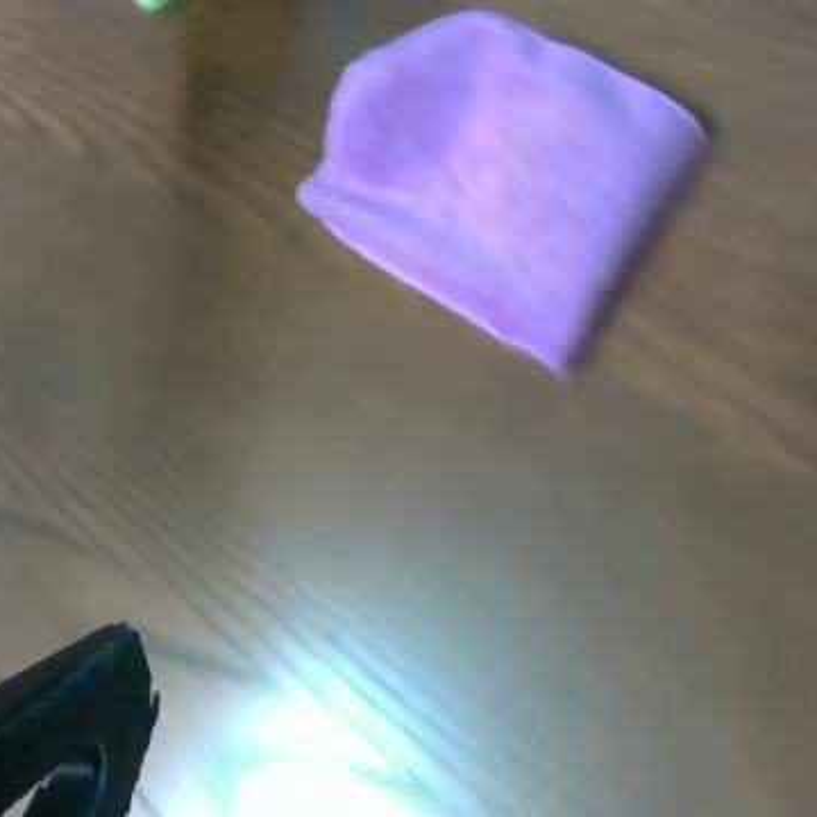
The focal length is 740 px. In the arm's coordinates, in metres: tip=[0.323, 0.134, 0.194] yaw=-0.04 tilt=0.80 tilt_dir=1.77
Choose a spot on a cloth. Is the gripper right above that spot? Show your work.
Cloth: pixel (511, 155)
Going straight down, the gripper lands at: (615, 671)
Gap right in the picture ≈ -0.030 m
Gap up in the picture ≈ 0.208 m
Picture right, in the arm's axes = (cos(yaw), sin(yaw)) = (cos(-0.04), sin(-0.04)) = (0.999, -0.040)
Picture up, in the arm's axes = (-sin(yaw), cos(yaw)) = (0.040, 0.999)
Move = gap right · picture right + gap up · picture up = -0.030 · (0.999, -0.040) + 0.208 · (0.040, 0.999) = (-0.022, 0.209) m
Target = tip + move = (0.323, 0.134) + (-0.022, 0.209) = (0.301, 0.343) m
Length of the move = √((-0.022)² + 0.209²) = 0.210 m
Lined up (within 0.02 m)? 0.210 ≥ 0.02, so no
